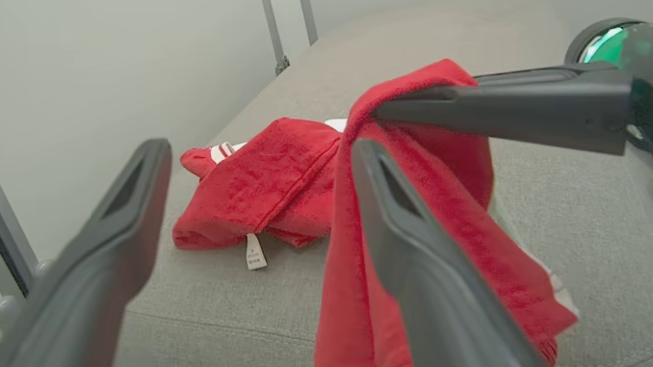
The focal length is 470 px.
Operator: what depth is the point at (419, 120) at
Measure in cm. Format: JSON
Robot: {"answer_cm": 18}
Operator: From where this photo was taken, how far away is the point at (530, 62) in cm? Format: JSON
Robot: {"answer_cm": 69}
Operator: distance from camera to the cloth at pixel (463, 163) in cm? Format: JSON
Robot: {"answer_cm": 19}
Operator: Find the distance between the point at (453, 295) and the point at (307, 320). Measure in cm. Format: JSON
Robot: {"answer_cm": 33}
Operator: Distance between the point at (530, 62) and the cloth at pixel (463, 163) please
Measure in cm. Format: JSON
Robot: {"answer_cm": 58}
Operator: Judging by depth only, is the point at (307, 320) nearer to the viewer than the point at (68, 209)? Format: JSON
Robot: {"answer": true}
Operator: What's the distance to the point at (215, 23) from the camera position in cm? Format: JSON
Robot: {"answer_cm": 117}
